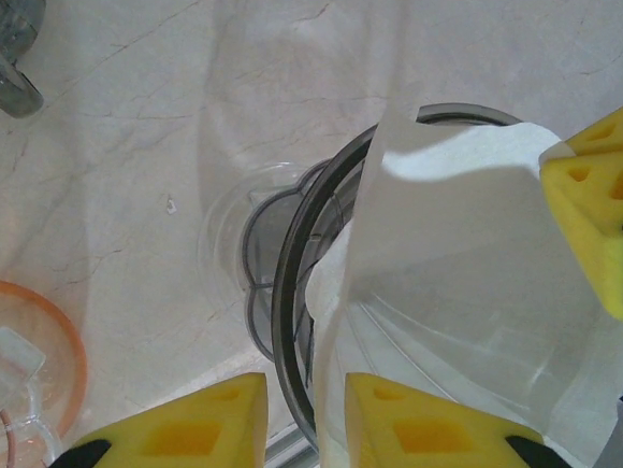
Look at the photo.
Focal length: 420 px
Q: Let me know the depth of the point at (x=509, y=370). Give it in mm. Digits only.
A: 137
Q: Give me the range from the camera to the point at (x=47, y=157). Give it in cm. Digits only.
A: 22.2
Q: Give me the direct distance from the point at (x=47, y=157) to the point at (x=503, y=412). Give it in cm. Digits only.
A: 24.2
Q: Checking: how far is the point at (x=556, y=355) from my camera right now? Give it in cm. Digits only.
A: 13.2
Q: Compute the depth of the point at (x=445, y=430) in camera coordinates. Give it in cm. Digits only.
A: 7.0
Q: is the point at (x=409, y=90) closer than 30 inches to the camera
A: yes
